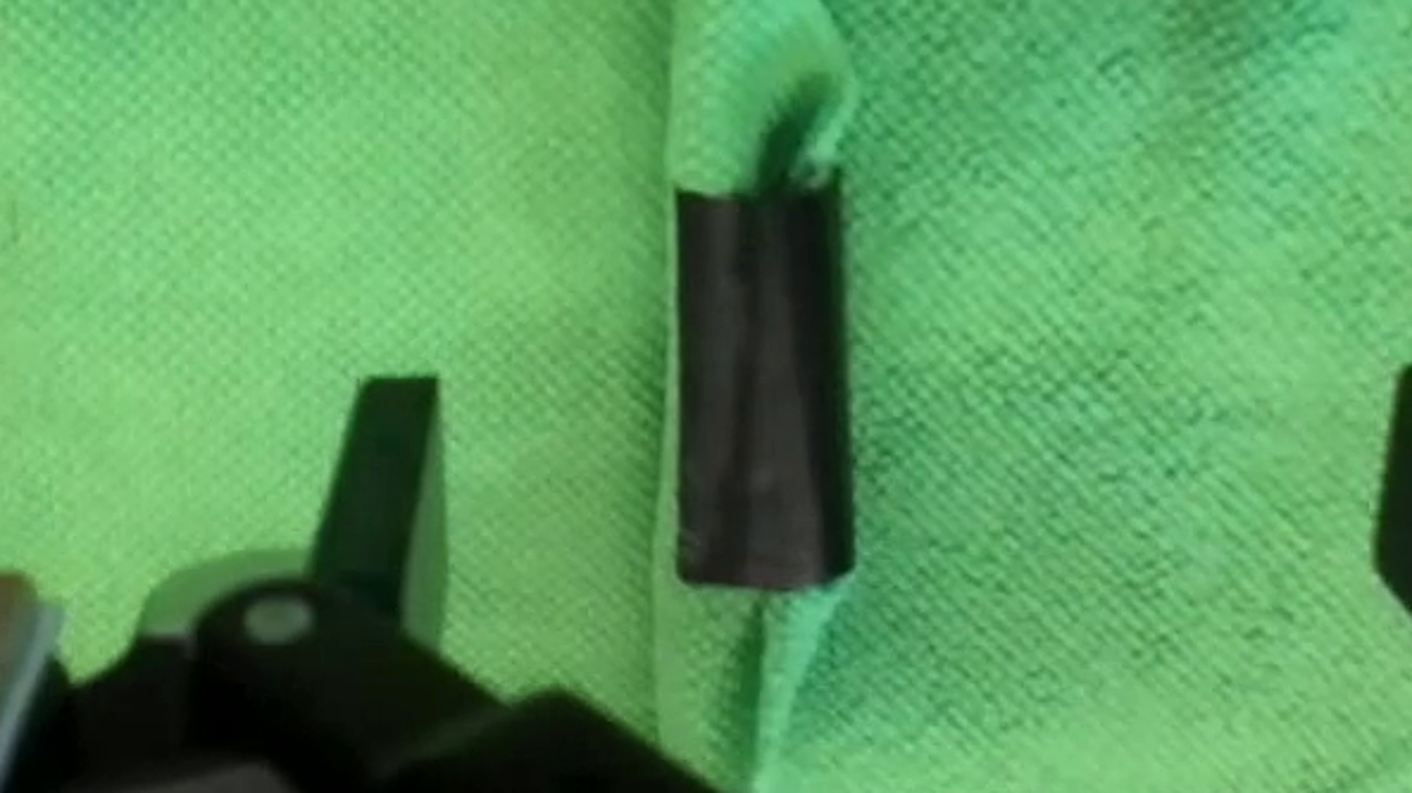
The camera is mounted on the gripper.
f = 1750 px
the black strip located at [770, 539] broader than 0.87 cm
True or false? -> true
What's the camera's distance to the black strip located at [770, 539]? -> 20.7 cm
Could you tell me how long the black strip located at [770, 539] is in the real world? -> 4.8 cm
